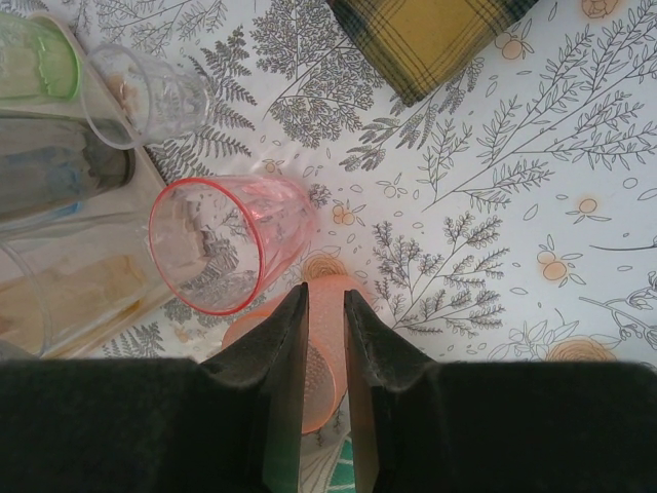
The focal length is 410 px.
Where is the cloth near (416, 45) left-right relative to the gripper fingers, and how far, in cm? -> Right by 4.7 centimeters
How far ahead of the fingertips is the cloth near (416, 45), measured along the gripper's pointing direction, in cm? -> 14.1 centimeters
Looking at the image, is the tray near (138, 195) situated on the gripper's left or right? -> Left
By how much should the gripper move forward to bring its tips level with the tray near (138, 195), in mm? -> 186 millimeters
